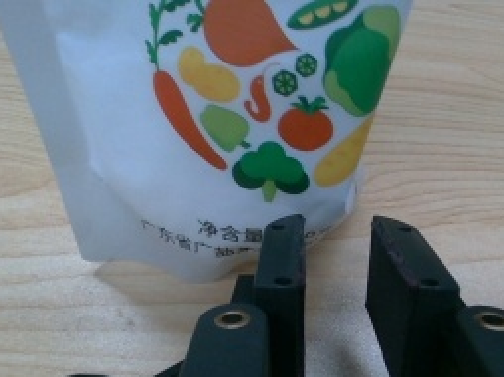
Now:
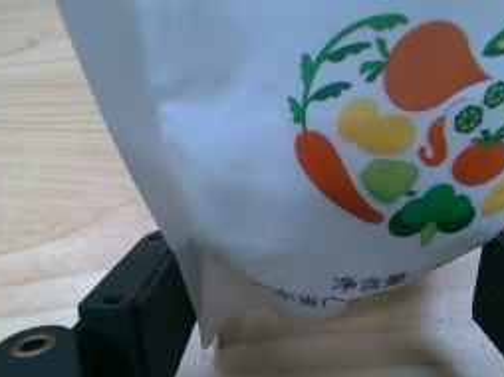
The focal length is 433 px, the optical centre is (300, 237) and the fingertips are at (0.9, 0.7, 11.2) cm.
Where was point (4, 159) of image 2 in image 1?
out of view
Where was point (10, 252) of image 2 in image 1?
out of view
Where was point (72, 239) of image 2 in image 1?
[20, 198]
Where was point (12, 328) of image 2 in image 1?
out of view
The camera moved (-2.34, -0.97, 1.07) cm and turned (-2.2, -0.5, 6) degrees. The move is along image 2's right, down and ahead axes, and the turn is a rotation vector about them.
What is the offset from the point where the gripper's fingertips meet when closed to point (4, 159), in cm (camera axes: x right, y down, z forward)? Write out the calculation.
Same point in image 1: out of view, so can't triangulate
Depth by eye ≈ 16.0 cm
Right of the camera ≈ -11.1 cm
Down from the camera ≈ -2.9 cm
Offset = (right, down, depth) − fingertips = (-11.1, -2.9, 16.0) − (0.9, 0.7, 11.2) = (-12.0, -3.6, 4.8) cm
Is that point where the fingertips would close? no
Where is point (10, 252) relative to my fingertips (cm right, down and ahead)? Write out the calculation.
Same point in image 1: out of view, so can't triangulate
Depth by eye ≈ 13.7 cm
Right of the camera = (x − centre x) × depth / focal length = (10 − 300) × 13.7 / 433 = -9.2 cm
Down from the camera = (y − centre y) × depth / focal length = (252 − 237) × 13.7 / 433 = 0.5 cm
Offset = (right, down, depth) − fingertips = (-9.2, 0.5, 13.7) − (0.9, 0.7, 11.2) = (-10.1, -0.2, 2.5) cm
Is that point where the fingertips would close? no
